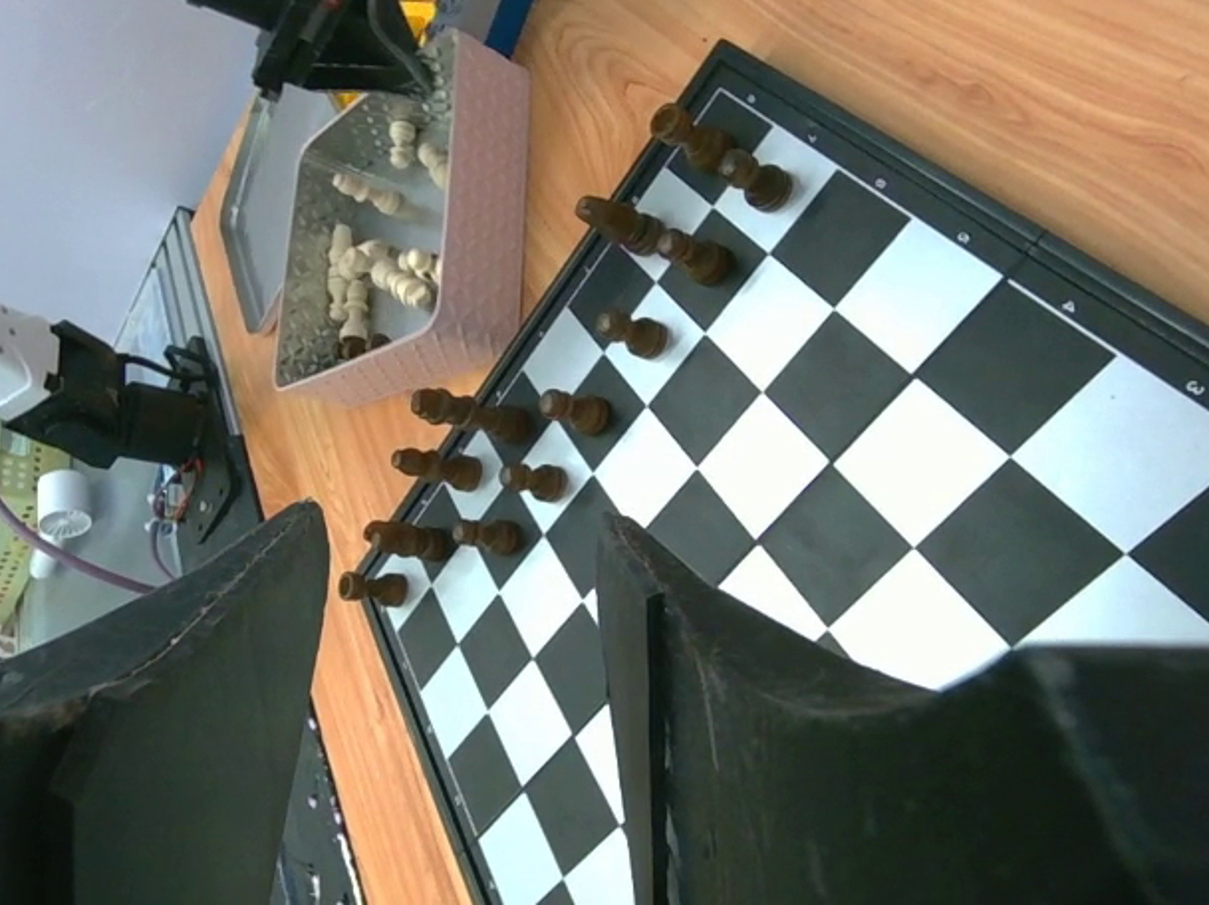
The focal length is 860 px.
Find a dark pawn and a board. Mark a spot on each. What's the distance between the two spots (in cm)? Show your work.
Dark pawn: at (644, 334), depth ≈ 32.9 cm
Board: at (941, 443), depth ≈ 24.2 cm
Offset in the image plane ≈ 8.0 cm
Depth offset = 32.9 - 24.2 = 8.7 cm
Straight-line distance = √(offset in the image plane² + depth offset²) = √(8.0² + 8.7²) = 11.8 cm
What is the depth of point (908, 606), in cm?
24.0
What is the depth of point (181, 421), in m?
0.684
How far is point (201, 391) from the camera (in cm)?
72.4
